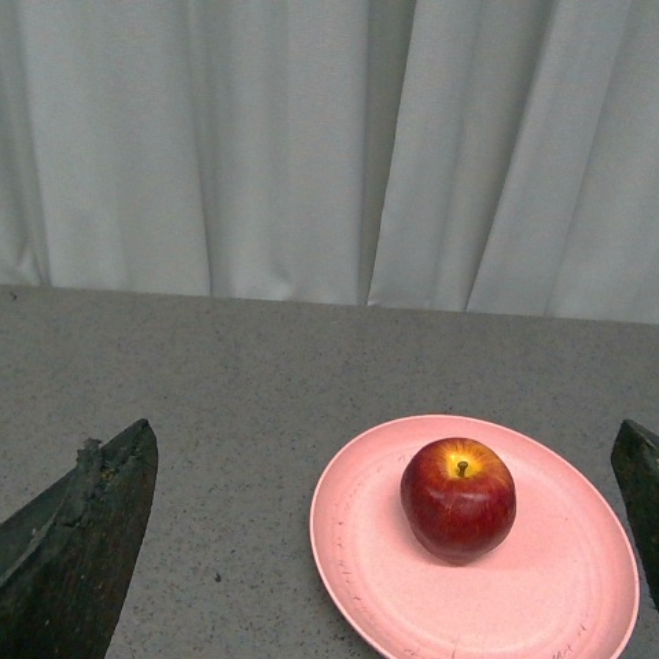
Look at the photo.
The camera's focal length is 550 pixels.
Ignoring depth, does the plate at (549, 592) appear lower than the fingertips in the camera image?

Yes.

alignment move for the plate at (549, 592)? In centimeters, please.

Jog 14.2 cm right and 27.1 cm down.

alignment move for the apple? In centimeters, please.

Jog 7.5 cm right and 19.9 cm down.

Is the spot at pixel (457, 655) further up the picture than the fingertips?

No.

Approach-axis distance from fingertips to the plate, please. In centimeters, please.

Roughly 15.7 cm.

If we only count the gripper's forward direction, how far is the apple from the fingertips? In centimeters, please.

Around 17.4 cm forward.

